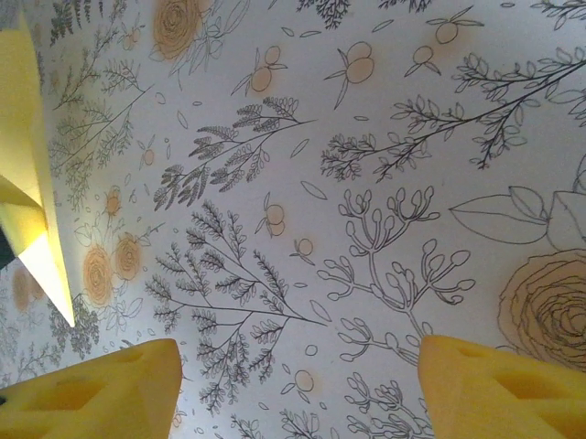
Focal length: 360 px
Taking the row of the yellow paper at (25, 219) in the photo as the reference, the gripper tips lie below it.
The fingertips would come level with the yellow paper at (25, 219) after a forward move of 13.2 centimetres.
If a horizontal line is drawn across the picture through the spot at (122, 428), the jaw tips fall above it.
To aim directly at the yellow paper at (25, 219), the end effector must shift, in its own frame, down.
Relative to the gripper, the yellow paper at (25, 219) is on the left.
